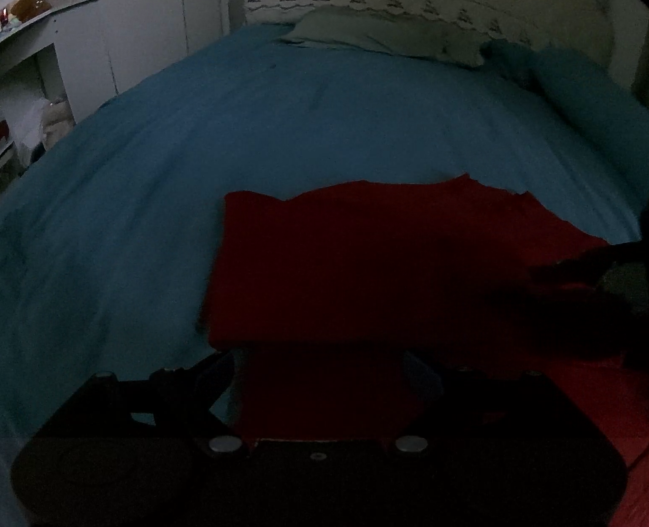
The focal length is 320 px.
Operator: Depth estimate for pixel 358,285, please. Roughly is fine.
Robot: Approximately 22 cm.
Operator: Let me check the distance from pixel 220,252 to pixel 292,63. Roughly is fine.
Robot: They're about 68 cm apart.
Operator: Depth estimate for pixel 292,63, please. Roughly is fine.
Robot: Approximately 69 cm.
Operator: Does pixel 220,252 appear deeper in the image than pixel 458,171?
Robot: no
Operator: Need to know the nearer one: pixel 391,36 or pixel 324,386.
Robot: Pixel 324,386, I think.
